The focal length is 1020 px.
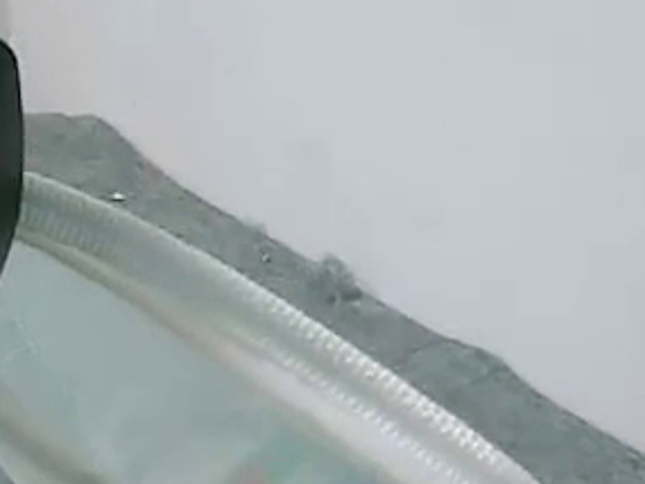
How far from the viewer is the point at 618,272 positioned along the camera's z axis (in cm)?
46.7

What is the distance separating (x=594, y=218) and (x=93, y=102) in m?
0.367

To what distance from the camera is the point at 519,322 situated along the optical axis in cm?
50.8

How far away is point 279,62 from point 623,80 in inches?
7.92

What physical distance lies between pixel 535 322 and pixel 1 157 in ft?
1.288

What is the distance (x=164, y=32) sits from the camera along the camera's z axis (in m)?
0.635

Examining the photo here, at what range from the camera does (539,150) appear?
1.575 feet

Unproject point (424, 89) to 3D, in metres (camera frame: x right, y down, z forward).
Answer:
(0.050, -0.074, 0.515)

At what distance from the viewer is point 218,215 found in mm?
613

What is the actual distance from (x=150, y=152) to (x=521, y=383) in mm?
296

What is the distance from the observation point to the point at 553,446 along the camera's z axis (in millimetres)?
462

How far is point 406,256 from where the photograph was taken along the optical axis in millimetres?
545

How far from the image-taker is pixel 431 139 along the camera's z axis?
519mm

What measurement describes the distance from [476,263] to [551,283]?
4.2 cm

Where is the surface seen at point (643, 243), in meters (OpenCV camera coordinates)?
(0.141, 0.001, 0.456)

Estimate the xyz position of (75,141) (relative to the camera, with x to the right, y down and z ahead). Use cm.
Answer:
(-16.0, -6.5, 66.8)

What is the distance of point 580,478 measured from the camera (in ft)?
1.457

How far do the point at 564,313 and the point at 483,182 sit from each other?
0.074 meters
